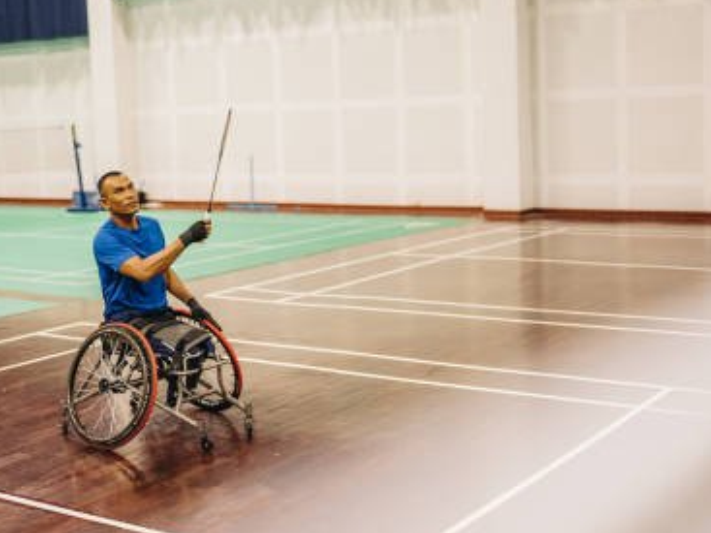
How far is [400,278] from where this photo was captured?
410 inches

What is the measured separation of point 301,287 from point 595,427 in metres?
4.85

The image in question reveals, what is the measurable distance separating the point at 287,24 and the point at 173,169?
330 cm

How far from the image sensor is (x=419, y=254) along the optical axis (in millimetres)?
11977

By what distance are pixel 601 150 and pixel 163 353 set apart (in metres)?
10.5

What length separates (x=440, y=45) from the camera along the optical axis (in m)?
15.9

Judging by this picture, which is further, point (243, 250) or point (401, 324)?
point (243, 250)

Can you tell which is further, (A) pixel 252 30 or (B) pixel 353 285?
(A) pixel 252 30

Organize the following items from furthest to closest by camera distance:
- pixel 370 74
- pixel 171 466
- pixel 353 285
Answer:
1. pixel 370 74
2. pixel 353 285
3. pixel 171 466

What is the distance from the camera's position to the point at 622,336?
24.7 feet

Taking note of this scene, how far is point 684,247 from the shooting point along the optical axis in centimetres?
1181

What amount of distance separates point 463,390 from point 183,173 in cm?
1299

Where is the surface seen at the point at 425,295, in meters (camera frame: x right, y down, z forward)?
(0.58, 0.24, 9.40)

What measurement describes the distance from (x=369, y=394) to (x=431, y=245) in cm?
661

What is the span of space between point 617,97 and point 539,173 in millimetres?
1471

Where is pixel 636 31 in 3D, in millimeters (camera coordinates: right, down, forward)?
(3590, -2997, 14356)

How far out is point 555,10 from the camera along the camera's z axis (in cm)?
1487

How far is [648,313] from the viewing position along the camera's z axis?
27.2 ft

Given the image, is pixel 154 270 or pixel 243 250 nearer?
pixel 154 270

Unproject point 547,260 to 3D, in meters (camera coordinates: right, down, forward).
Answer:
(1.90, -0.06, 11.20)

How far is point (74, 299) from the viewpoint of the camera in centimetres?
973

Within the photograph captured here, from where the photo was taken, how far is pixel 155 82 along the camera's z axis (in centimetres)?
1868

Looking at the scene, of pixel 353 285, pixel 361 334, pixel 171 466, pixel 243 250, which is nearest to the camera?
pixel 171 466
